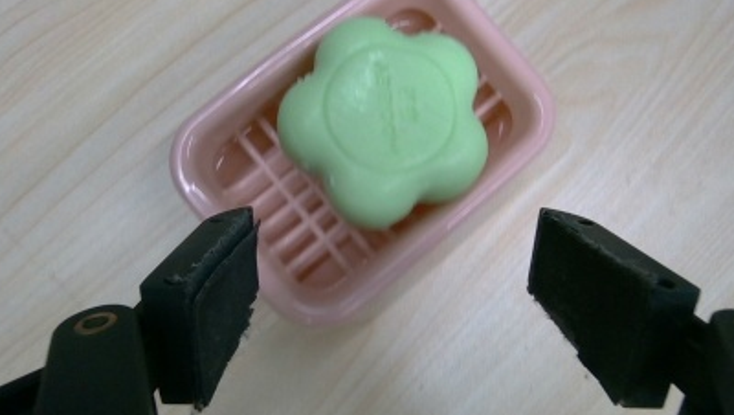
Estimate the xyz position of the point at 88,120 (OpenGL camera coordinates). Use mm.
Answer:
(-113, 35, -159)

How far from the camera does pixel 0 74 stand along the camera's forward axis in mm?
158

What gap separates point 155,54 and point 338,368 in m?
0.149

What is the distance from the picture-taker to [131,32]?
164 mm

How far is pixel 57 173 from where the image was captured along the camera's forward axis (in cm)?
15.6

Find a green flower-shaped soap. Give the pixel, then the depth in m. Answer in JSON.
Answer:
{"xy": [384, 114], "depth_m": 0.118}

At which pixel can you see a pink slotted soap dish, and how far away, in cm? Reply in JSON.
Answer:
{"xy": [228, 147], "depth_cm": 14.6}

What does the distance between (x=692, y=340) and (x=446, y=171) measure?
68 millimetres

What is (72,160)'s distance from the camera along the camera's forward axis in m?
0.157

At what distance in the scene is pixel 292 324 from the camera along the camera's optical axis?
0.515 ft

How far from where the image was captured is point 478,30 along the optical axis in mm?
143

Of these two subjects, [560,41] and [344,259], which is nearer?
[344,259]

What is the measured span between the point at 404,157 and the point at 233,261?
59 mm

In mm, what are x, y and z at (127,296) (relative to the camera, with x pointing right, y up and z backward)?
(-93, -35, -153)

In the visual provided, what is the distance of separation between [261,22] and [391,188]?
0.105 m

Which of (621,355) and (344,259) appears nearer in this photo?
(621,355)

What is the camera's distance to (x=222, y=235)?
0.078 metres

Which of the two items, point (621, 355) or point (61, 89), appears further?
point (61, 89)

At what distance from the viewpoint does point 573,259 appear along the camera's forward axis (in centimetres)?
8.3
